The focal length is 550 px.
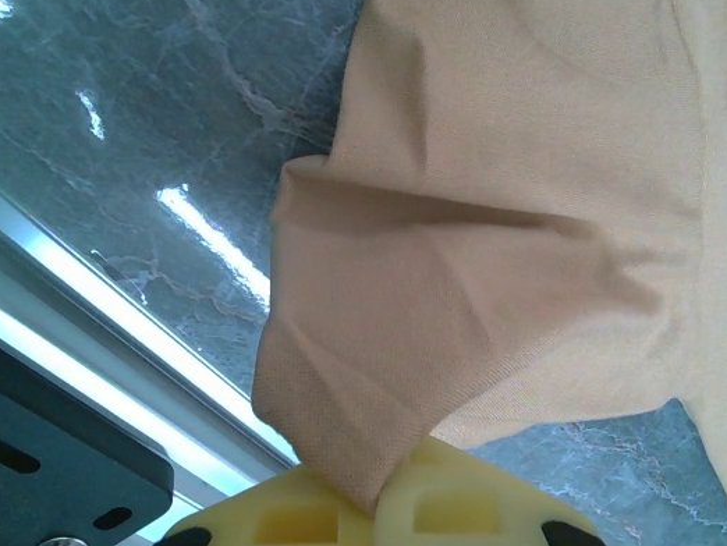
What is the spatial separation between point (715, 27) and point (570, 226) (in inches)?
2.16

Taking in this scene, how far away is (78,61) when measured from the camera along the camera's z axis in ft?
0.318

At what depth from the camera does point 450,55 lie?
4.22 inches

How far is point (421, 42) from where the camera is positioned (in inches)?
4.10

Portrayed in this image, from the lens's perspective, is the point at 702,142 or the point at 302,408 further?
the point at 702,142

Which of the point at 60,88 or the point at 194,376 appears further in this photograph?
the point at 194,376

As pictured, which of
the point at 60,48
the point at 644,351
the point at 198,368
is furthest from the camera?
the point at 644,351

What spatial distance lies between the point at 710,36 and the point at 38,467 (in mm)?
190

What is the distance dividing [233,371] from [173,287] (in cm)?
3.0

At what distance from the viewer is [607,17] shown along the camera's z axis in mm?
114

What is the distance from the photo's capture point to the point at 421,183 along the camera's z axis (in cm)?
11.2

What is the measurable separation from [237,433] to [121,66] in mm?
102

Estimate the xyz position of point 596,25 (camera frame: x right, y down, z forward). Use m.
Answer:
(0.050, -0.053, 0.114)

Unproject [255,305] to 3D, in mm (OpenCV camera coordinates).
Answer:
(-26, 8, 134)

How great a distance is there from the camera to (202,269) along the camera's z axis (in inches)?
4.94

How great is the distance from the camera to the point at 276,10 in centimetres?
9.9

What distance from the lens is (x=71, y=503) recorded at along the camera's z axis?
145 millimetres

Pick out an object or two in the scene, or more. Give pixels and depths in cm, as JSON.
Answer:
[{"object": "sleeve cloth", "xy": [488, 202], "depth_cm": 11.9}]
